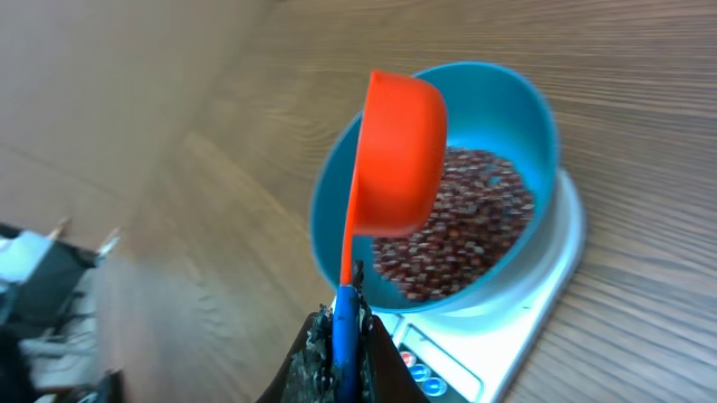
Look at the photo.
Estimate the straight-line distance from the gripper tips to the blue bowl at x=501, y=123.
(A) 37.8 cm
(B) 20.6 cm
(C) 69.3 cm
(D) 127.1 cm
(B)
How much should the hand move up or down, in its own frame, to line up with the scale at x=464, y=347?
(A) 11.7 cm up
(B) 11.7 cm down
(B)
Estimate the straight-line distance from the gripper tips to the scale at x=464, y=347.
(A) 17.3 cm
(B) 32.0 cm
(A)
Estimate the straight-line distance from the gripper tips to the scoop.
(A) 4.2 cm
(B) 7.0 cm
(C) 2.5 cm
(B)
